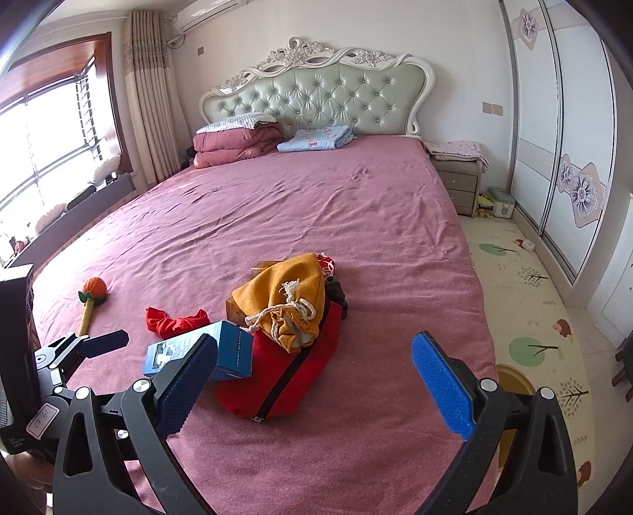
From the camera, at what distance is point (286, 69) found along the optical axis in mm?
1539

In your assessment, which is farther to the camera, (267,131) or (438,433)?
(267,131)

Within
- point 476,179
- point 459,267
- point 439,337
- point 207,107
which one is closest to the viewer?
point 439,337

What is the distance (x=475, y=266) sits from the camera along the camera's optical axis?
1.142m

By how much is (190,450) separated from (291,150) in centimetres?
166.5

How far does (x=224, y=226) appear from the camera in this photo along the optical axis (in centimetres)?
67.2

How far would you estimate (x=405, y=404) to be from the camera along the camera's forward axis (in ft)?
0.750

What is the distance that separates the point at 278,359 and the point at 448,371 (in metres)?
0.208

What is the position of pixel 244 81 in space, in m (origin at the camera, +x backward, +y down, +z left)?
(-1.678, -1.683, 0.645)

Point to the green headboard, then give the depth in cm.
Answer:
(316, 94), 160.9 cm

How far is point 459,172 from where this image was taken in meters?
1.418

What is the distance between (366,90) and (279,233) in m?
1.621

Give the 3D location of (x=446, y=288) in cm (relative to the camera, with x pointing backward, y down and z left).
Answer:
(-37.2, 3.8, -22.5)

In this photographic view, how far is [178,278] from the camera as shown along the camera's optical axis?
0.481 metres

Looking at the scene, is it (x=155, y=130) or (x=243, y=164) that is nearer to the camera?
(x=243, y=164)

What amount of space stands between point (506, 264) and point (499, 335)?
573mm

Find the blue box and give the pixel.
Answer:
[234,351]

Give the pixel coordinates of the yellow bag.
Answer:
(285, 300)

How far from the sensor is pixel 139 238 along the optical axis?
28.62 inches

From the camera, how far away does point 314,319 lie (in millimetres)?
257
